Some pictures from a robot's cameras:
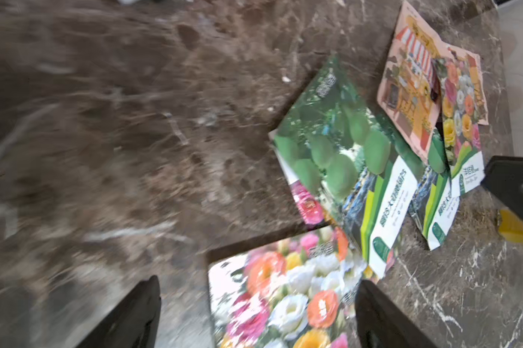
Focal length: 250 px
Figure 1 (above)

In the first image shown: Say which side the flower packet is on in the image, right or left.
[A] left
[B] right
B

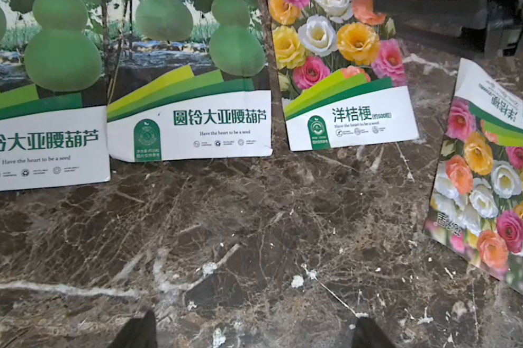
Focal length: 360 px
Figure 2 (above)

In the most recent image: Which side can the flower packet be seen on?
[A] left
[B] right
B

